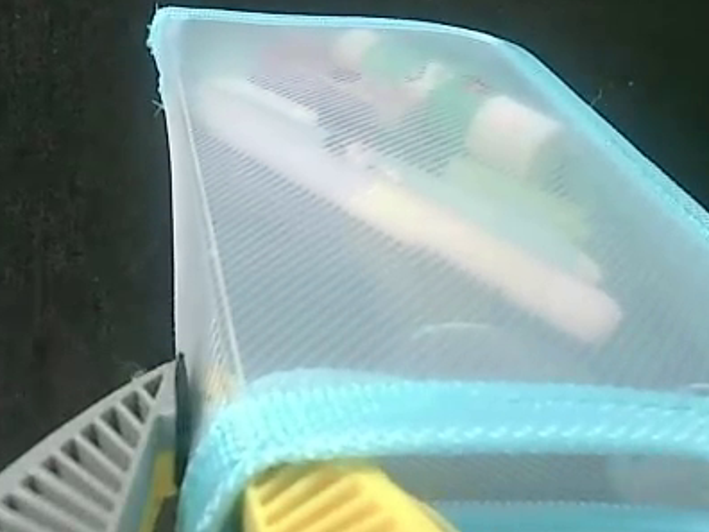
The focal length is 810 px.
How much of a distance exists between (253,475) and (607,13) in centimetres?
28.5

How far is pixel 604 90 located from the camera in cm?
32.2

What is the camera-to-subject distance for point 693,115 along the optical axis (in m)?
0.316

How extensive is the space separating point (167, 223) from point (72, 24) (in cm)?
10.9

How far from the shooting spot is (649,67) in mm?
324

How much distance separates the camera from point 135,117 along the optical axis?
0.336 metres

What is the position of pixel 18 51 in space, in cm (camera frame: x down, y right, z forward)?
(-9.6, -14.9, 35.2)

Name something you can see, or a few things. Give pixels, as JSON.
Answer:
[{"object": "pouch", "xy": [434, 296]}]

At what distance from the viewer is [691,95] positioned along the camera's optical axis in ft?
1.044

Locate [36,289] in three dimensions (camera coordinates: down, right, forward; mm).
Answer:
(9, -126, 312)

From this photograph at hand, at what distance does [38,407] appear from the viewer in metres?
0.295

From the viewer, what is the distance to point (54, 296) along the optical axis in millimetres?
310

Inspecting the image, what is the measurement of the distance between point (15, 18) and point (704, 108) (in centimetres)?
29.2

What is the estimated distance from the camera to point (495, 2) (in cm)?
34.0

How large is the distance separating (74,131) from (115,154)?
23 mm
